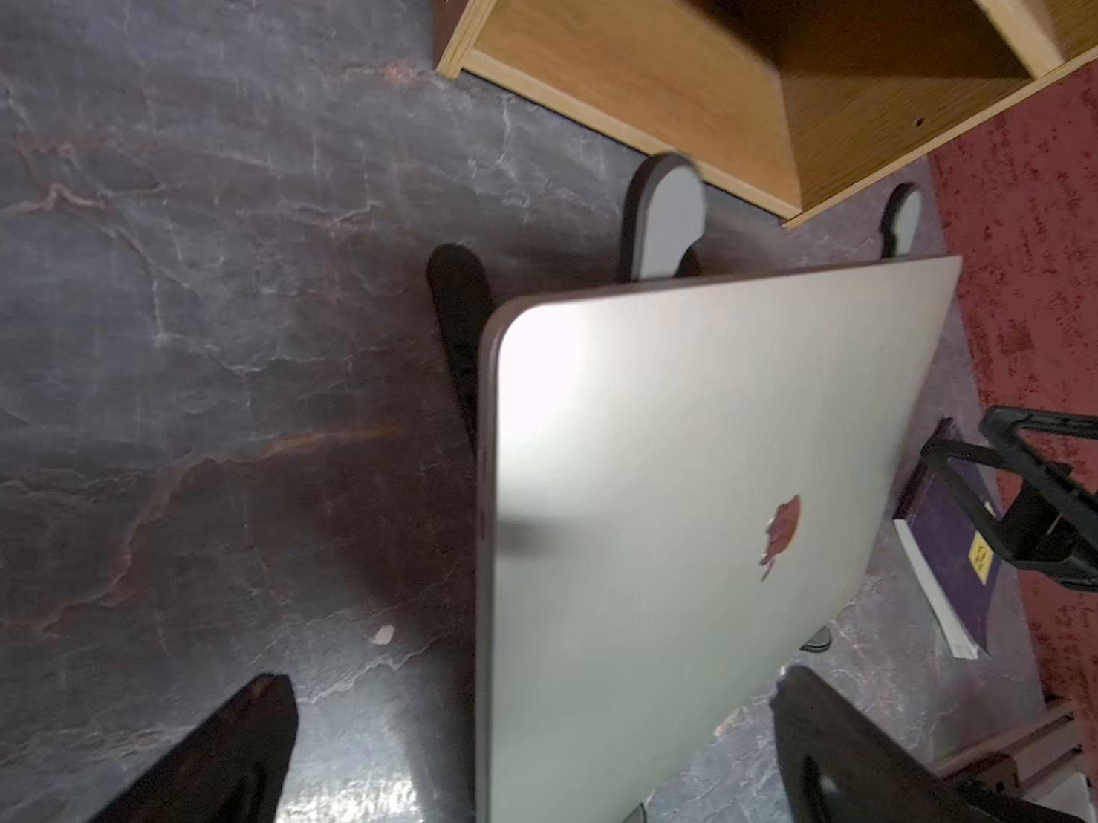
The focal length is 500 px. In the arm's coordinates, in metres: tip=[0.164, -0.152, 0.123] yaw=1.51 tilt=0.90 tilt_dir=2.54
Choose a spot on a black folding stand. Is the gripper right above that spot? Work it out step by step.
Black folding stand: pixel (457, 315)
Going straight down, the gripper lands at: (366, 624)
Gap right in the picture ≈ 0.030 m
Gap up in the picture ≈ 0.124 m
Picture right, in the arm's axes = (cos(yaw), sin(yaw)) = (cos(1.51), sin(1.51)) = (0.061, 0.998)
Picture up, in the arm's axes = (-sin(yaw), cos(yaw)) = (-0.998, 0.061)
Move = gap right × picture right + gap up × picture up = 0.030 × (0.061, 0.998) + 0.124 × (-0.998, 0.061) = (-0.122, 0.038) m
Goal = tip + move = (0.164, -0.152) + (-0.122, 0.038) = (0.042, -0.114) m
Distance to move = √((-0.122)² + 0.038²) = 0.128 m
Lined up (within 0.02 m)? 0.128 ≥ 0.02, so no
